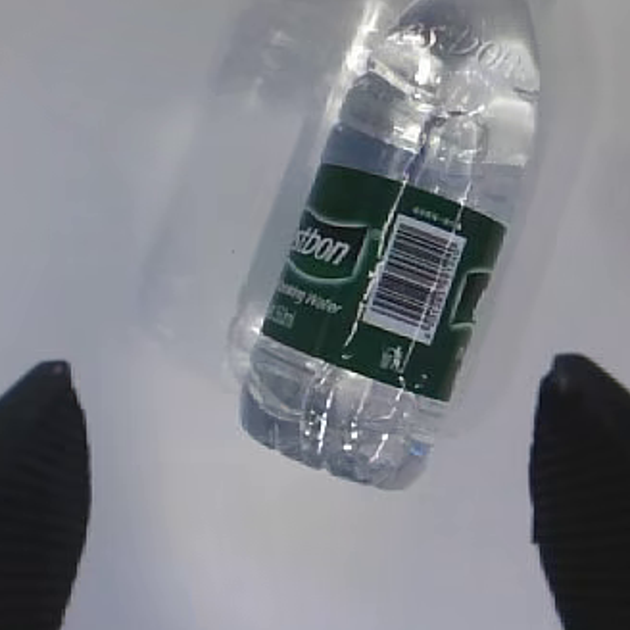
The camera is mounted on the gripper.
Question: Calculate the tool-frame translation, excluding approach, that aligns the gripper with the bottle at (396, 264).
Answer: Right by 0.027 m, then down by 0.052 m.

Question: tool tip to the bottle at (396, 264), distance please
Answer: About 0.138 m.

